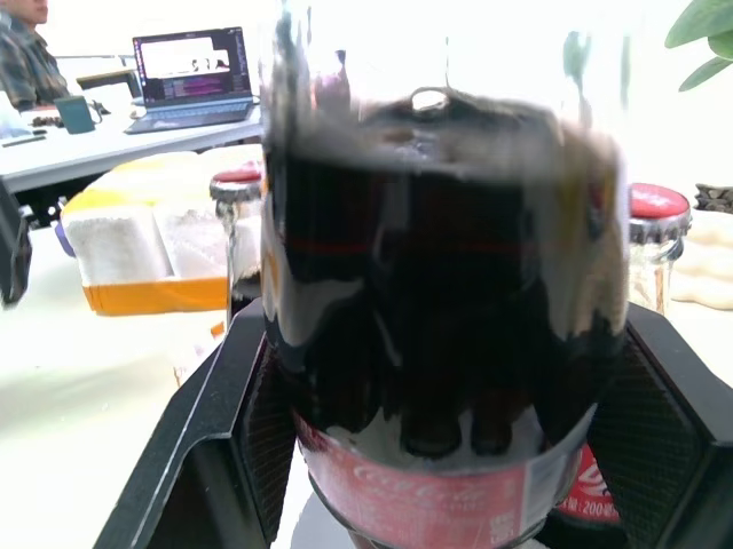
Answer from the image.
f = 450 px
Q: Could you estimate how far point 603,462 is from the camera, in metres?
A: about 0.073 metres
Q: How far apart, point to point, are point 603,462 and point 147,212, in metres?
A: about 0.381 metres
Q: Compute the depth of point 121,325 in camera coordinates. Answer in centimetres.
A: about 41.8 centimetres
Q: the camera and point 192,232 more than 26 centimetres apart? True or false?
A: true
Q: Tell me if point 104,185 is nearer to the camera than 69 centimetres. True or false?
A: true
